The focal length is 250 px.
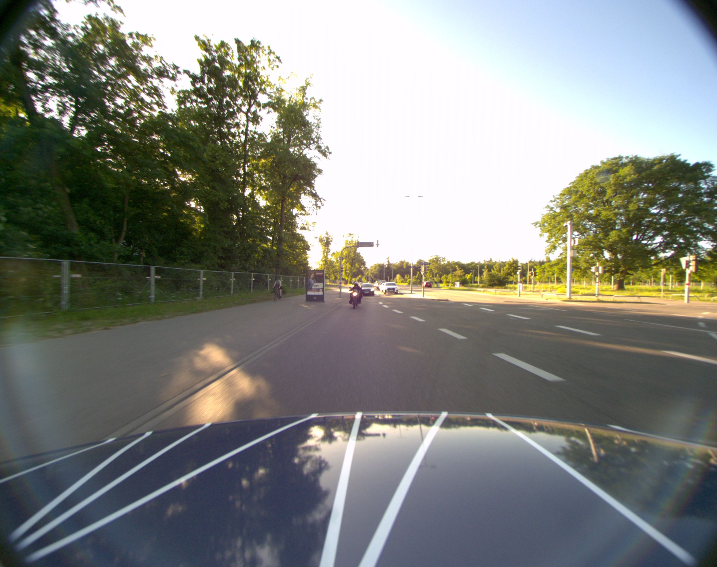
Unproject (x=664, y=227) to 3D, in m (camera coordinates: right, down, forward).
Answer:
(38.10, -7.36, 31.46)

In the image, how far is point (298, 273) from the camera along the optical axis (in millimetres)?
38698

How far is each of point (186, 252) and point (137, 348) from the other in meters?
15.7

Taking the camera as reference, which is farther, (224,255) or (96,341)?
(224,255)

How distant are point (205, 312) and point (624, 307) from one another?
73.4 ft

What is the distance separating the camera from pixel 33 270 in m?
9.58

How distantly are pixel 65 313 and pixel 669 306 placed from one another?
3096cm

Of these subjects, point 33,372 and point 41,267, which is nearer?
point 33,372

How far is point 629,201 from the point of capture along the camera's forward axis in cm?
3366

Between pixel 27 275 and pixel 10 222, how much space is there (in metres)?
2.24

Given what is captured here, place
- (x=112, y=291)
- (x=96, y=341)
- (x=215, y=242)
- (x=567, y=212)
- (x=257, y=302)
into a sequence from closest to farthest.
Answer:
(x=96, y=341), (x=112, y=291), (x=257, y=302), (x=215, y=242), (x=567, y=212)

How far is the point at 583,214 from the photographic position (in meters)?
35.7

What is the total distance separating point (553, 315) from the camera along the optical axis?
11599 mm

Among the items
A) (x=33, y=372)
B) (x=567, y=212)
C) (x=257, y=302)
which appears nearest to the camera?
(x=33, y=372)

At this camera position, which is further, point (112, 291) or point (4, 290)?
point (112, 291)

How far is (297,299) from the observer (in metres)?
20.6

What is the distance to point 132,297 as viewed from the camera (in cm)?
1138

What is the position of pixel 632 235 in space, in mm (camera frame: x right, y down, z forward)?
(38731, -7230, 35765)

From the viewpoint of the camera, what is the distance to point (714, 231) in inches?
1142

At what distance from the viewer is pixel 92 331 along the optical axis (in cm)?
743

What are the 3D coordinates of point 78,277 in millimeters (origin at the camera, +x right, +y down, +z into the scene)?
(-12554, -384, 11219)

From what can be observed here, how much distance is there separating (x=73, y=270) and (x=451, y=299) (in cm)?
2271

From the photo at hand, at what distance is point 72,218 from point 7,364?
9.74m
